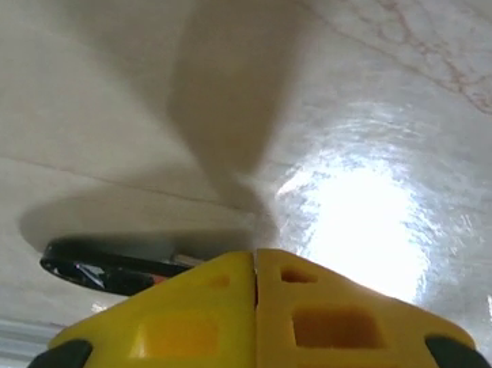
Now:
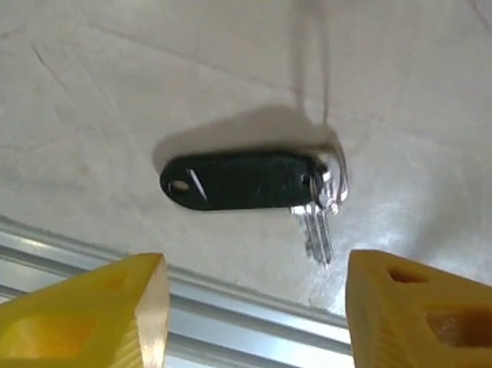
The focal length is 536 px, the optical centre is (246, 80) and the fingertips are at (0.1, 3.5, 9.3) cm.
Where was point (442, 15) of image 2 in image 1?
[450, 134]
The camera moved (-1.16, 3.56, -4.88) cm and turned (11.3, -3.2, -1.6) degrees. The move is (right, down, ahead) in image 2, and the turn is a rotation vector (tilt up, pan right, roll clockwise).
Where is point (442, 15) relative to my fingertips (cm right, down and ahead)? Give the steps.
In image 1: (450, 134)
Lens distortion: small
Corrected for the turn = (450, 134) rotated by (-11.3, 3.2, 1.6) degrees = (491, 254)
Shift in y = 254 - 15 = 239 px
Pixels from centre = 254 - 80 = 174 px
Depth = (focal length * move down - pixels from centre * move ahead) / shift = (536 * 3.56 - 174 * (-4.88)) / 239 = (1908.16 - (-849.12)) / 239 = 2757.28 / 239 = 11.5 cm
Right of the camera = (x - centre x) * depth / focal length = (442 - 246) * 11.5 / 536 = 4.2 cm
Down from the camera = (y - centre y) * depth / focal length = (15 - 80) * 11.5 / 536 = -1.4 cm
Offset = (right, down, depth) - fingertips = (4.2, -1.4, 11.5) - (0.1, 3.5, 9.3) = (4.1, -4.9, 2.2) cm
Between the fingers? no
